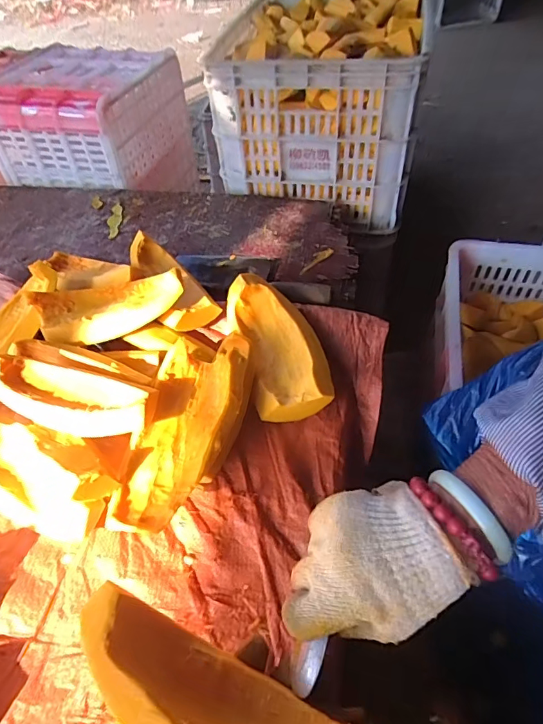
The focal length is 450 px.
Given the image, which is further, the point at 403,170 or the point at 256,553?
the point at 403,170

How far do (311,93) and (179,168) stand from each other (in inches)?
18.05

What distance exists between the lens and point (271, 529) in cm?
43.7

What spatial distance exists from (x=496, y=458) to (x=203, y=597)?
0.27 meters

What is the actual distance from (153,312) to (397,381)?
55.8 cm

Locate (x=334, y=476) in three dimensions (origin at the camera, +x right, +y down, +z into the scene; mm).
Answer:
(65, 118, 467)

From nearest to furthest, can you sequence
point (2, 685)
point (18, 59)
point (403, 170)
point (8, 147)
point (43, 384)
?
point (2, 685) → point (43, 384) → point (403, 170) → point (8, 147) → point (18, 59)

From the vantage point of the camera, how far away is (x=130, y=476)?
41.2 centimetres

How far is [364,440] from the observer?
52.3cm

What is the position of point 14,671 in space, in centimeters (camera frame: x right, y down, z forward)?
(-20.5, 24.6, 36.2)

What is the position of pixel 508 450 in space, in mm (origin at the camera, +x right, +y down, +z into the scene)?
(163, 61, 312)

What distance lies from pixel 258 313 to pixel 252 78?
40.4cm

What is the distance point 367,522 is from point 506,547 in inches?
3.51

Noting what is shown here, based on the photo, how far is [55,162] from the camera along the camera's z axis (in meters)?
0.86

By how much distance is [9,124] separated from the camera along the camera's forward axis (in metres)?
0.82

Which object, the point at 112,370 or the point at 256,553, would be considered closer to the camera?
the point at 256,553

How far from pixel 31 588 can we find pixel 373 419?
379 millimetres

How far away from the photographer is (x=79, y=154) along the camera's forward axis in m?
0.84

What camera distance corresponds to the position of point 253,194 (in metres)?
0.82

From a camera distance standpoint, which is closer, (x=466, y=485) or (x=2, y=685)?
(x=466, y=485)

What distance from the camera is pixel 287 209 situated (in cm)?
77.2

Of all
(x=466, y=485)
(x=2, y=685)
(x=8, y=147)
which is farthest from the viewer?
(x=8, y=147)

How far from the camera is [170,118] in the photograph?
1004 millimetres
